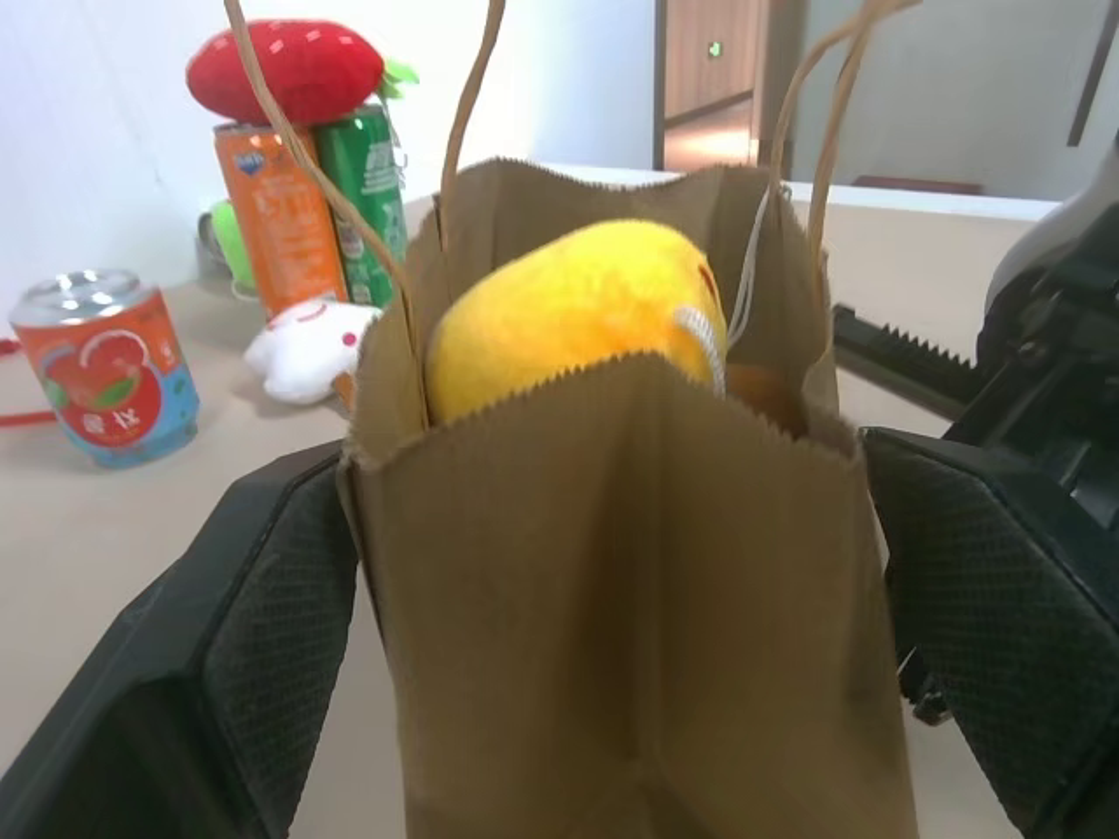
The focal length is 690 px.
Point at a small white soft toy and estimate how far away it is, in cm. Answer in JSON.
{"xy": [305, 348], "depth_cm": 37.7}
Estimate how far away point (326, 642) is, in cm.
7.5
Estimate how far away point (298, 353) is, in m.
0.37
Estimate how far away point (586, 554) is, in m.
0.09
